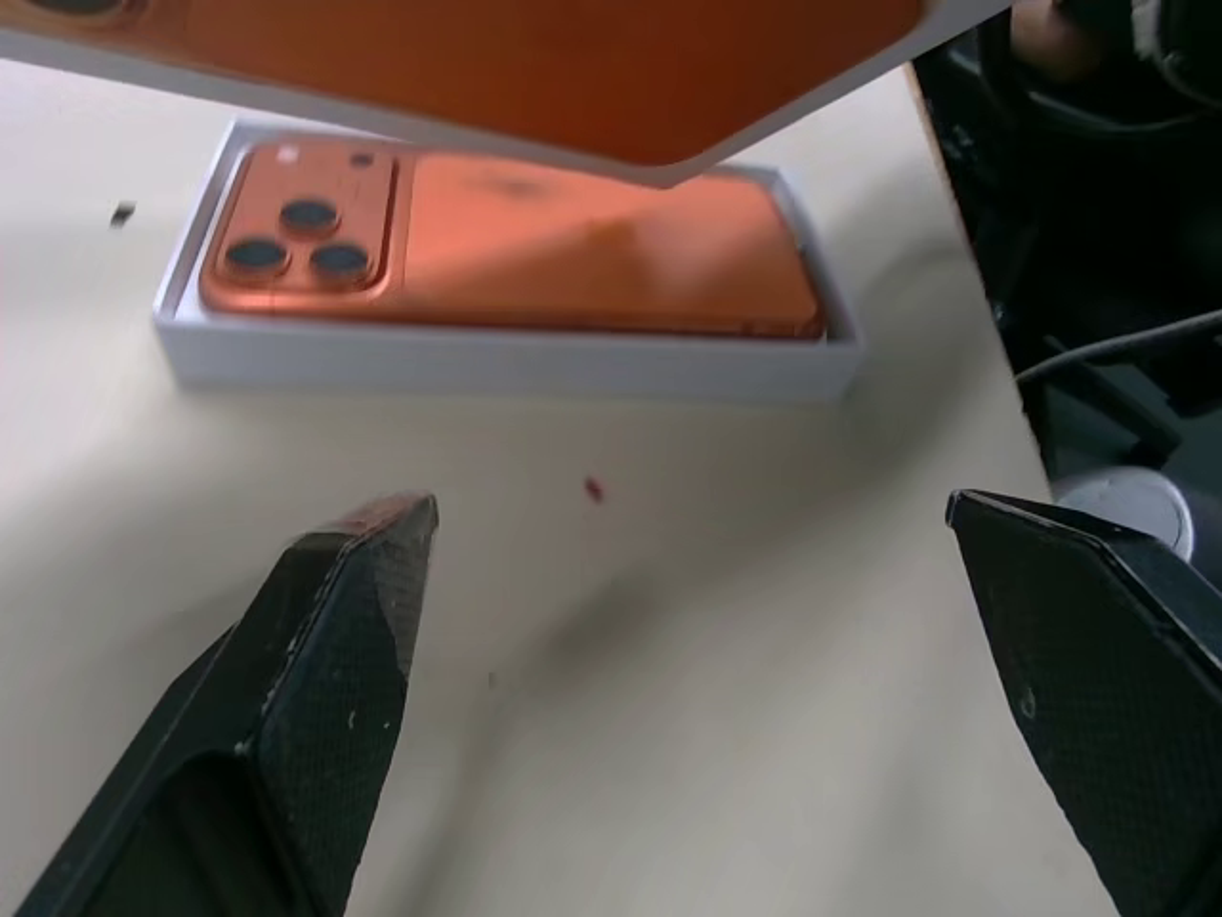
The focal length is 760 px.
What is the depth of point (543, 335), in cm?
18.4
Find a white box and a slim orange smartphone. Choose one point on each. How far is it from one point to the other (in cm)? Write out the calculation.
White box: at (214, 348), depth ≈ 17.7 cm
Slim orange smartphone: at (350, 230), depth ≈ 18.8 cm
Gap across the image ≈ 4.2 cm
Depth gap = 18.8 - 17.7 = 1.1 cm
Total distance = √(gap across the image² + depth gap²) = √(4.2² + 1.1²) = 4.3 cm
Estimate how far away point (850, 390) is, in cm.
22.2
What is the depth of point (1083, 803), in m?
0.07
